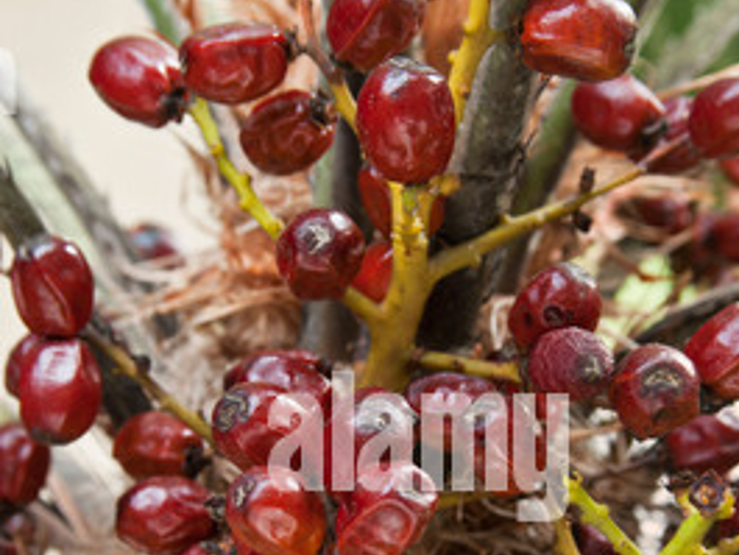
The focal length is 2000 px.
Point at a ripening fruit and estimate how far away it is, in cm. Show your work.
Pixel: (578, 34)
Opposite edges: (520, 32), (634, 37)
Size in the image = √((634 − 520)² + (37 − 32)²) = 114 px
Actual size ≈ 1.9 cm
Distance = focal length × actual size ÷ size in the image = 2000 × 1.9 ÷ 114 = 33.3 cm
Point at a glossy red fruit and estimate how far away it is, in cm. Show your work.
Pixel: (405, 121)
Opposite edges: (397, 59), (414, 182)
Size in the image = √((414 − 397)² + (182 − 59)²) = 124 px
Actual size ≈ 2.0 cm
Distance = focal length × actual size ÷ size in the image = 2000 × 2.0 ÷ 124 = 32.3 cm
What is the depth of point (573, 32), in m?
0.329
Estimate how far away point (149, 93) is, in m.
0.369
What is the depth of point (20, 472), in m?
0.402
